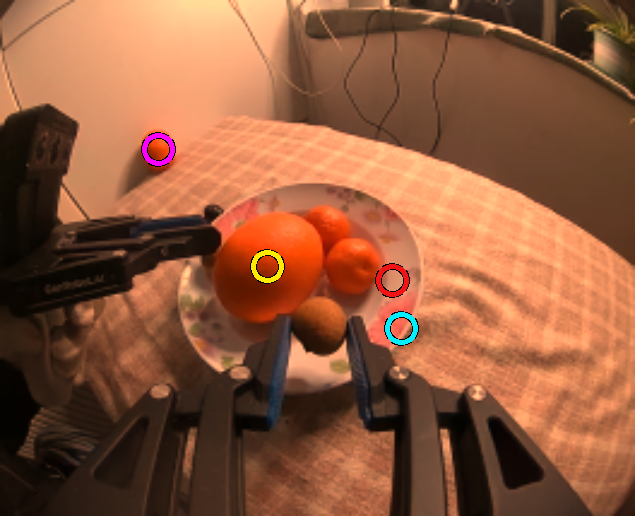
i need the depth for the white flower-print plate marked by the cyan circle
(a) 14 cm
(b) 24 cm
a
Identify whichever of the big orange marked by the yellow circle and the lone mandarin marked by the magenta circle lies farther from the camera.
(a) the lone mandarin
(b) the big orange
a
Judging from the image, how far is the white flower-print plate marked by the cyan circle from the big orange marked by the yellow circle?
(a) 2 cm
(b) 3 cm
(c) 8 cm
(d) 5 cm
c
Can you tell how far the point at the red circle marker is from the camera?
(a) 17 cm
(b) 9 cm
a
